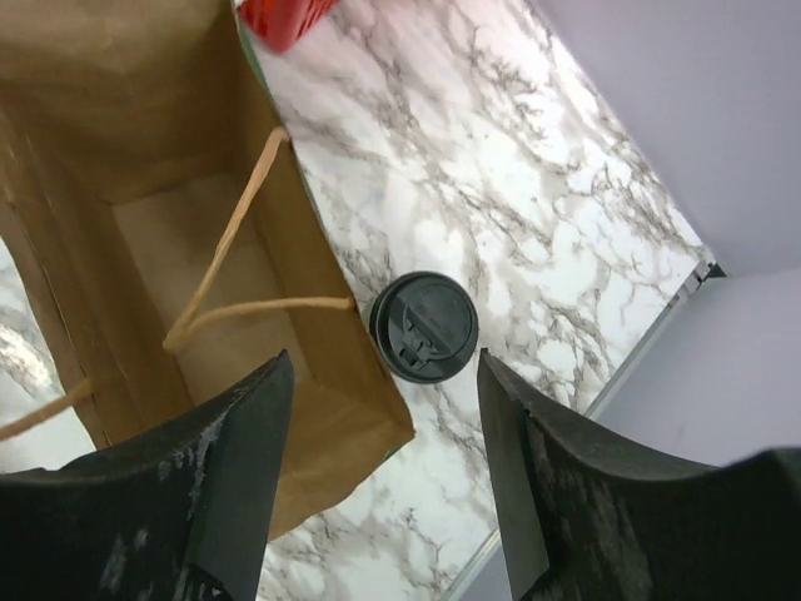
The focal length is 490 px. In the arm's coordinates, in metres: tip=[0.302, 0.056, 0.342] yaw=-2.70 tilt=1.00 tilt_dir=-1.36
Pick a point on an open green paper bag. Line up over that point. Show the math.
Open green paper bag: pixel (150, 238)
Spot straight below the gripper: (277, 353)
Gap right in the image ≈ -0.110 m
Gap up in the image ≈ 0.100 m
Image right, in the arm's axes = (cos(yaw), sin(yaw)) = (cos(-2.70), sin(-2.70)) = (-0.904, -0.427)
Image up, in the arm's axes = (-sin(yaw), cos(yaw)) = (0.427, -0.904)
Move = gap right × image right + gap up × image up = -0.110 × (-0.904, -0.427) + 0.100 × (0.427, -0.904) = (0.142, -0.043) m
New position = tip + move = (0.302, 0.056) + (0.142, -0.043) = (0.444, 0.013) m
Distance to move = √(0.142² + (-0.043)²) = 0.148 m
Already lined up (within 0.02 m)? 0.148 ≥ 0.02, so no
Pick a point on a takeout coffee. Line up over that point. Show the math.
Takeout coffee: pixel (424, 326)
Spot straight below the gripper: (277, 353)
Gap right in the image ≈ 0.100 m
Gap up in the image ≈ 0.021 m
Image right, in the arm's axes = (cos(yaw), sin(yaw)) = (cos(-2.70), sin(-2.70)) = (-0.904, -0.427)
Image up, in the arm's axes = (-sin(yaw), cos(yaw)) = (0.427, -0.904)
Move = gap right × image right + gap up × image up = 0.100 × (-0.904, -0.427) + 0.021 × (0.427, -0.904) = (-0.081, -0.062) m
New position = tip + move = (0.302, 0.056) + (-0.081, -0.062) = (0.221, -0.006) m
Distance to move = √((-0.081)² + (-0.062)²) = 0.102 m
Already lined up (within 0.02 m)? 0.102 ≥ 0.02, so no
